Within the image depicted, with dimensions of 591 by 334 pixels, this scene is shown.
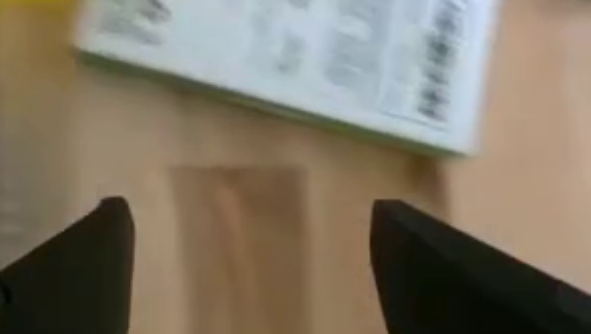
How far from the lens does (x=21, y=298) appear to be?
0.223 feet

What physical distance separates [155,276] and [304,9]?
87 millimetres

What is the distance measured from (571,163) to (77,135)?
15.2cm

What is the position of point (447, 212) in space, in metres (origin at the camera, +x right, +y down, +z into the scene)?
(0.044, 0.013, 0.205)

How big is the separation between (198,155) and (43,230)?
0.049 m

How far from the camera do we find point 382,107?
0.611ft

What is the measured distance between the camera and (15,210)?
0.176m

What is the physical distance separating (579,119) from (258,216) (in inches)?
4.25

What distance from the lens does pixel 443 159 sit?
0.207m

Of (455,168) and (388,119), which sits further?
(455,168)

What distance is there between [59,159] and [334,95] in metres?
0.081

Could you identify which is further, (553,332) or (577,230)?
(577,230)

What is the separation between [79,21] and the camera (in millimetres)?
189

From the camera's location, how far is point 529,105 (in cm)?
21.7

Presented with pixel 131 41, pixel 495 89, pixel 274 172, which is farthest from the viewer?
pixel 495 89

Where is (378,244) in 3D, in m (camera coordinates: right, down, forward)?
(0.012, 0.012, 0.106)

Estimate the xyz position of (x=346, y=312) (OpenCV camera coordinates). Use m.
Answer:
(0.014, 0.041, 0.193)

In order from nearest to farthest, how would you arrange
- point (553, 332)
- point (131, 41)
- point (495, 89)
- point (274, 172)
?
point (553, 332) < point (131, 41) < point (274, 172) < point (495, 89)

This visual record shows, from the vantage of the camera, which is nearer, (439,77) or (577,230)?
(439,77)

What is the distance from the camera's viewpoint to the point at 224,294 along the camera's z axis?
186 millimetres

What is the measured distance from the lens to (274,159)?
0.196 metres

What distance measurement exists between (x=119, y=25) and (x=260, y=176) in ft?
0.196

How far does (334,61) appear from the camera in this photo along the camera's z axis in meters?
0.185
